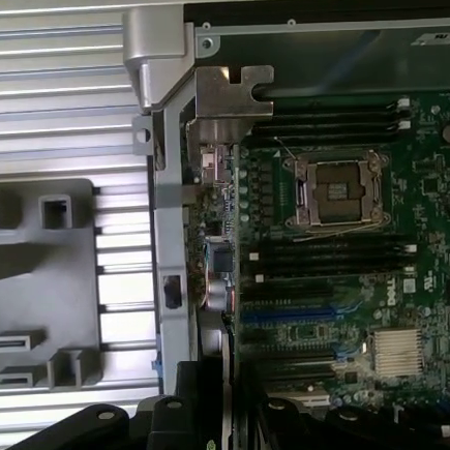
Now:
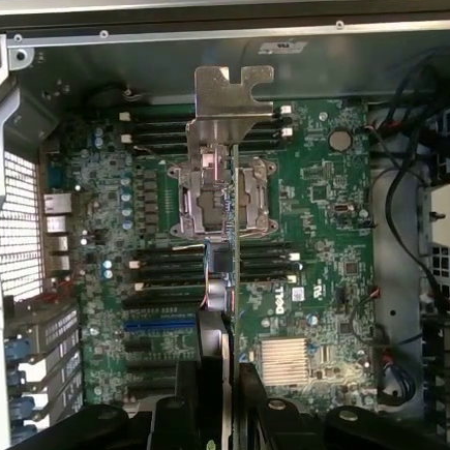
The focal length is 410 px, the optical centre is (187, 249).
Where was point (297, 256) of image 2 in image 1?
[414, 247]
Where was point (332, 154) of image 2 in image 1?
[444, 147]
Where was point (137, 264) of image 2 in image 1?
[257, 256]
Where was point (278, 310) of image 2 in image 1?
[390, 302]
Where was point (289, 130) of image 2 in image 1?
[407, 123]
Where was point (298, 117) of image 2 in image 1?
[411, 110]
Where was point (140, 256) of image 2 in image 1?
[258, 247]
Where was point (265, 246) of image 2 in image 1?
[377, 238]
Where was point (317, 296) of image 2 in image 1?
[427, 287]
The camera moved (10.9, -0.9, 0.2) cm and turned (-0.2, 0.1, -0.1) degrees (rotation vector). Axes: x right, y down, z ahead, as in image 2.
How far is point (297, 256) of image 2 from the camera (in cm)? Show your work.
In image 1: (414, 247)
Lens distortion: small
With the camera's turn undone = (414, 247) rotated by (0.2, -0.1, 0.1) degrees = (413, 246)
Disparity in x = 413 − 297 = 116 px
Pixels from centre = 413 − 187 = 226 px
Depth = (focal length × move right − pixels from centre × move ahead) / disparity = (410 × 10.9 − 226 × 0.2) / 116 = (4469 − 45.2) / 116 = 4423.8 / 116 = 38.1 cm
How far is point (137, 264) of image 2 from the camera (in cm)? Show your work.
In image 1: (257, 256)
Lens distortion: small
With the camera's turn undone = (257, 256) rotated by (0.2, -0.1, 0.1) degrees = (256, 255)
Disparity in x = 256 − 137 = 119 px
Pixels from centre = 256 − 187 = 69 px
Depth = (focal length × move right − pixels from centre × move ahead) / disparity = (410 × 10.9 − 69 × 0.2) / 119 = (4469 − 13.8) / 119 = 4455.2 / 119 = 37.4 cm
